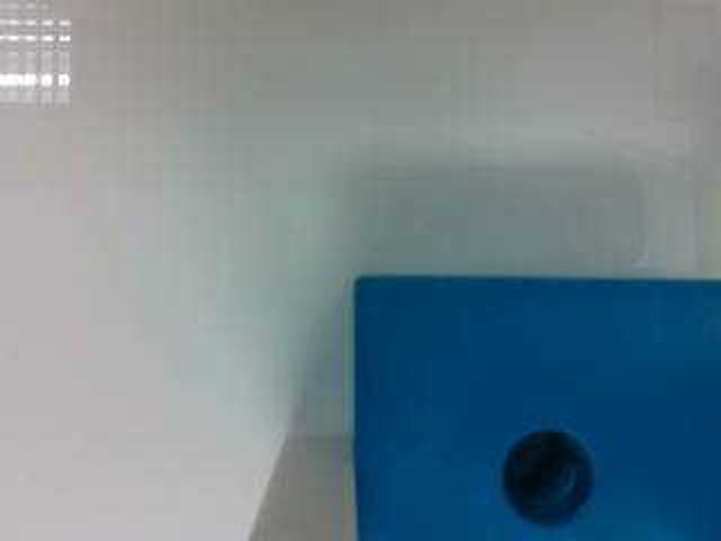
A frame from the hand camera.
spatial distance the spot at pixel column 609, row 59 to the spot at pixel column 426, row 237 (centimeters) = 5.5
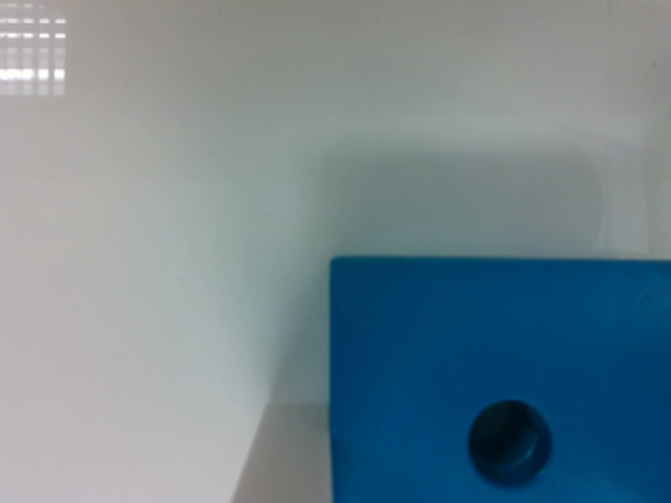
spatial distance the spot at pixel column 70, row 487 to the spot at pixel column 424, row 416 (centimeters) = 8.7
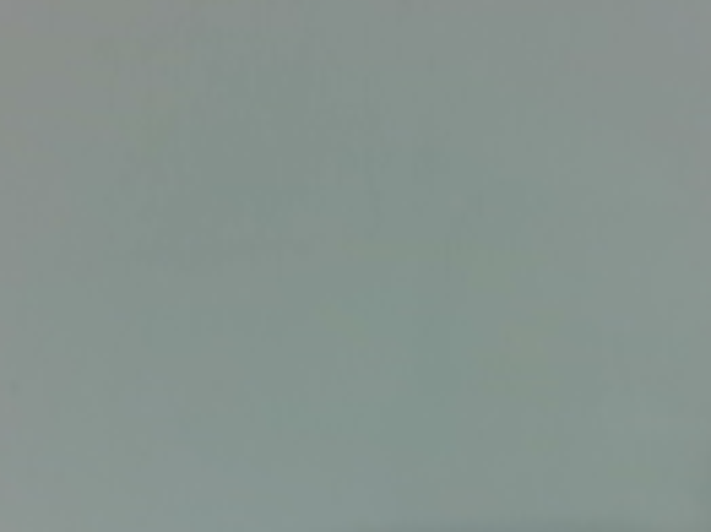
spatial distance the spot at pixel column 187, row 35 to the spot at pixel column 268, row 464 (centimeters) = 8.8
